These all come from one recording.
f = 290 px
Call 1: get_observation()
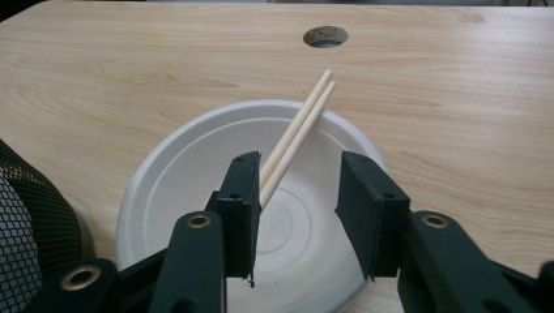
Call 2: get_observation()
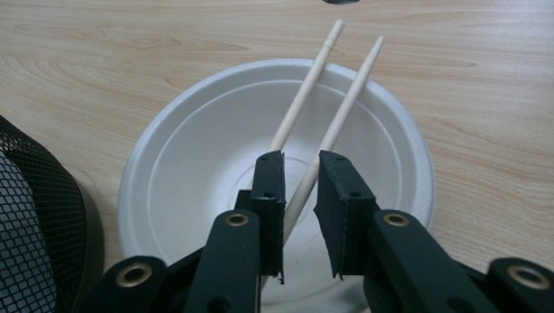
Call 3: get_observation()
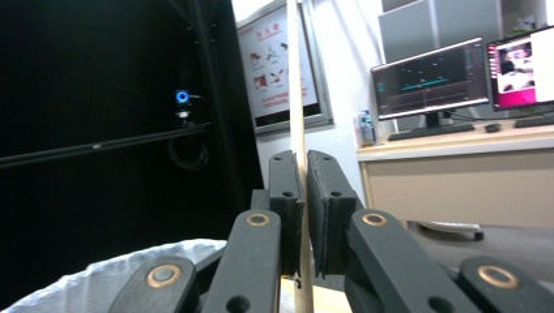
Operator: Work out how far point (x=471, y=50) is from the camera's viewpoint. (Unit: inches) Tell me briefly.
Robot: The camera sees point (x=471, y=50) at a depth of 57.2 in.
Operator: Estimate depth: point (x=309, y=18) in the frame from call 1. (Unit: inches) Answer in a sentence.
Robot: The distance from the camera to point (x=309, y=18) in the frame from call 1 is 14.0 in.
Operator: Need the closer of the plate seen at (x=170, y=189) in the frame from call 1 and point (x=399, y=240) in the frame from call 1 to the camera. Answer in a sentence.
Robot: Out of the plate seen at (x=170, y=189) in the frame from call 1 and point (x=399, y=240) in the frame from call 1, closest to the camera is point (x=399, y=240) in the frame from call 1.
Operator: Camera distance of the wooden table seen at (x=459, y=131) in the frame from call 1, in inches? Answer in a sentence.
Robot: The estimated depth of the wooden table seen at (x=459, y=131) in the frame from call 1 from the camera is 8.2 in.
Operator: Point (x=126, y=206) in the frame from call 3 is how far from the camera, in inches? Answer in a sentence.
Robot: The range from the camera to point (x=126, y=206) in the frame from call 3 is 56.5 in.
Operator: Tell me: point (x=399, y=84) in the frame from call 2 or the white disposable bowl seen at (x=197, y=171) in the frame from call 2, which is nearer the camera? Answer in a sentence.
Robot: Measured from the camera, the closer of point (x=399, y=84) in the frame from call 2 and the white disposable bowl seen at (x=197, y=171) in the frame from call 2 is the white disposable bowl seen at (x=197, y=171) in the frame from call 2.
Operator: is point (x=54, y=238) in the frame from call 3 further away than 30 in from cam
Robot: yes
